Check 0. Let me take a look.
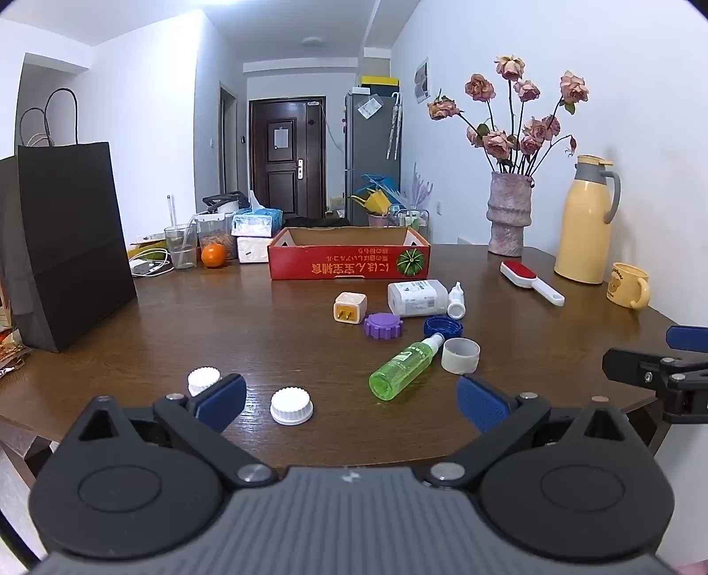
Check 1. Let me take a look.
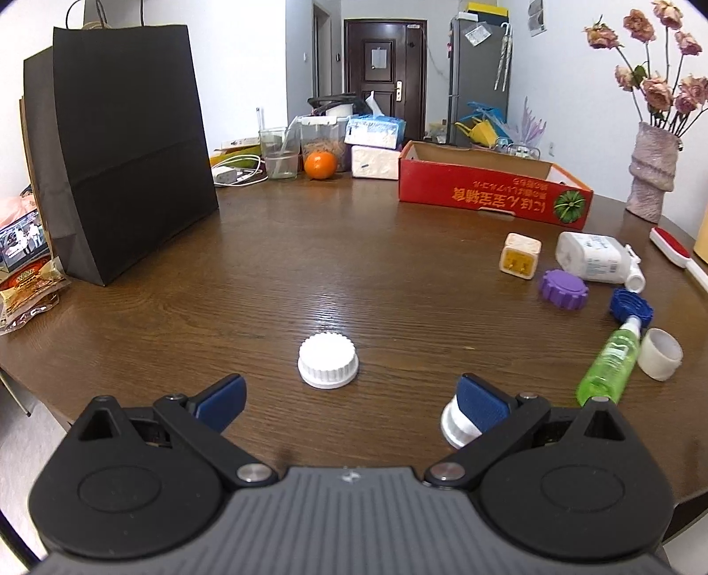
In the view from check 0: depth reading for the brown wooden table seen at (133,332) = 0.445 m
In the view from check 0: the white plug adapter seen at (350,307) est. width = 0.050 m
